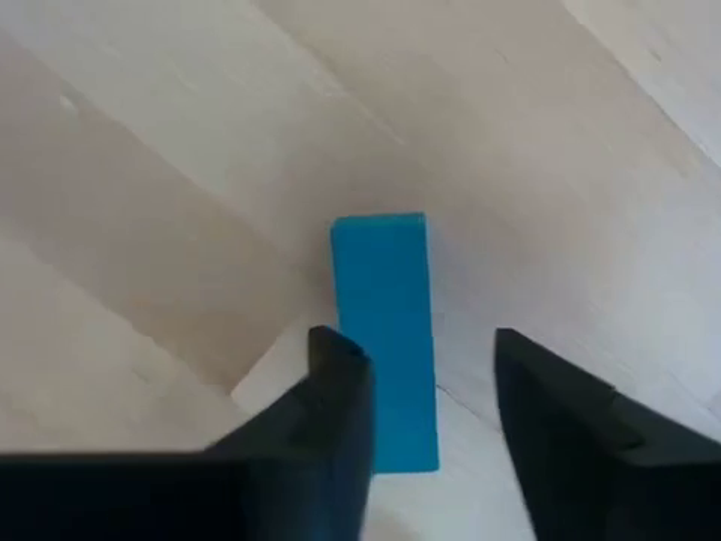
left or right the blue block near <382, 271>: Left
